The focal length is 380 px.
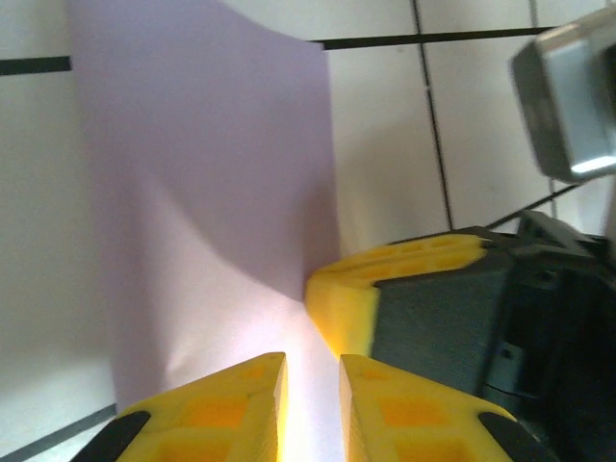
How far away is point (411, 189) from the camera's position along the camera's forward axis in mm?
175

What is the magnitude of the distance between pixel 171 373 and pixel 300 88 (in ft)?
0.36

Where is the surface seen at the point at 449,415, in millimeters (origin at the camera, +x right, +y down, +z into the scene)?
(24, 31, 64)

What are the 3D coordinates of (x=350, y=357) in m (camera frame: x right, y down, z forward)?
(0.010, 0.028, 0.086)

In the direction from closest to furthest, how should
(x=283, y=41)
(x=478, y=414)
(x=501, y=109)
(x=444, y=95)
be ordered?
(x=478, y=414)
(x=283, y=41)
(x=444, y=95)
(x=501, y=109)

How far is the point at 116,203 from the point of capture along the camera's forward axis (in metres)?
0.11

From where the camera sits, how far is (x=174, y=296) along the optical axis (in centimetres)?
12.3

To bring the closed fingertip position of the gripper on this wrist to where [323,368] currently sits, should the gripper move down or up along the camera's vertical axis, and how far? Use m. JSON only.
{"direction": "down", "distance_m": 0.021}

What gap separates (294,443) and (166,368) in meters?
0.06

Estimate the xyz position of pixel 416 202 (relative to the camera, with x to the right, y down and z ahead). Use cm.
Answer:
(5.1, -1.4, 17.7)

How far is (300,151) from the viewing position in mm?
144

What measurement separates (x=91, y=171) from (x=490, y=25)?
0.20 metres

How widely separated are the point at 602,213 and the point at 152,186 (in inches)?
12.21

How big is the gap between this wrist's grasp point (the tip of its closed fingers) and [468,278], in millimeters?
48

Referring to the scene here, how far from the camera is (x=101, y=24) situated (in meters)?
0.11

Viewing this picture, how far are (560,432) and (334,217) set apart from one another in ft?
0.32

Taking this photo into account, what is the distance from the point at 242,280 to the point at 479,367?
0.261 feet

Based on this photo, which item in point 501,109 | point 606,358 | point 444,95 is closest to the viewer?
point 606,358

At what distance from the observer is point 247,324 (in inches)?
5.38

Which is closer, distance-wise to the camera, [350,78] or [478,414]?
[478,414]

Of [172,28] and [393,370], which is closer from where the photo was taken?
[393,370]

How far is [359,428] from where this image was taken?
0.210 feet

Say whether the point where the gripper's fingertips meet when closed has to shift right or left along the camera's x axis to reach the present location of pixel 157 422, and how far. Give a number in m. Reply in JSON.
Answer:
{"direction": "left", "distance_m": 0.026}

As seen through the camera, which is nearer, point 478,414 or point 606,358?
point 478,414

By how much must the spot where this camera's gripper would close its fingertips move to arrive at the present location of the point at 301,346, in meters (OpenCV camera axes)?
(-0.003, 0.010, 0.055)

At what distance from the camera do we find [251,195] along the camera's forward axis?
0.14 meters

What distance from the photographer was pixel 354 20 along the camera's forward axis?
154 mm
